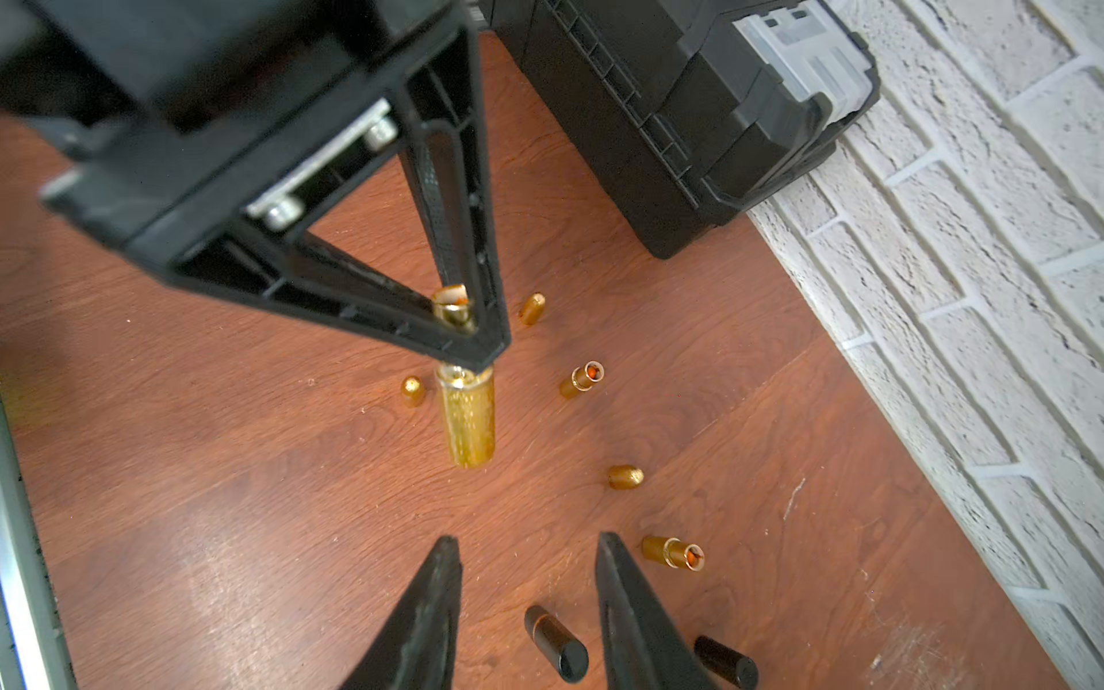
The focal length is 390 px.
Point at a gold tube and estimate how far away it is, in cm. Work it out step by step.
Position in the image: (664, 549)
Opposite edges: (642, 542), (703, 562)
Span in pixels = √((703 − 642)² + (562 − 542)²) = 64 px
True span ≈ 5.2 cm
Distance = focal length × true span / span in pixels = 390 × 5.2 / 64 = 31.7 cm
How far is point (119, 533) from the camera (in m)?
0.249
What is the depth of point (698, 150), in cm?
33.1
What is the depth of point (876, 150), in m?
0.407
